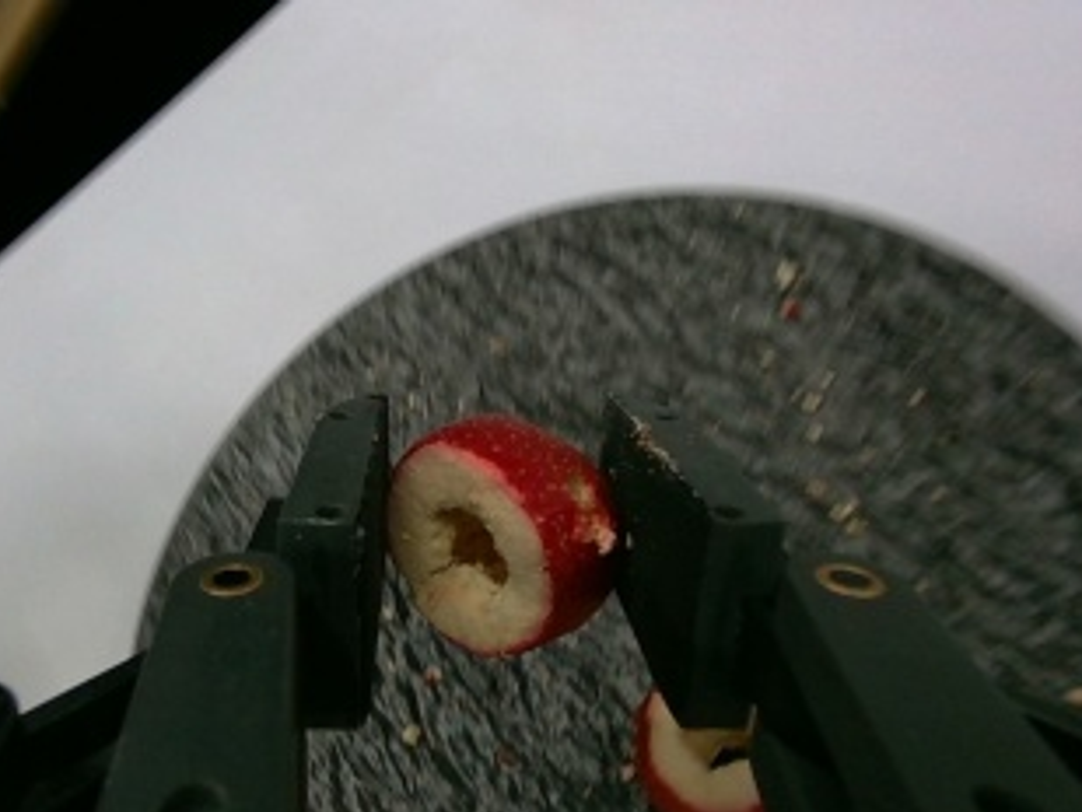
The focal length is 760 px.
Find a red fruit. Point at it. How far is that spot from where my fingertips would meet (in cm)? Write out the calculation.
Where the fingertips would meet: pixel (500, 463), depth ~ 11.2 cm
Red fruit: pixel (498, 505), depth ~ 8.7 cm
Forward = object depth - fingertip depth = 8.7 - 11.2 = -2.5 cm
Right of the fingertips ~ -0.2 cm
Down from the fingertips ~ 0.3 cm
Total distance = sqrt(forward**2 + right**2 + down**2) = sqrt((-2.5)**2 + (-0.2)**2 + 0.3**2) = 2.5 cm
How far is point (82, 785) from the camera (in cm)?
6.1
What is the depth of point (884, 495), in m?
0.142
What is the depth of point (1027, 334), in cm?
13.9
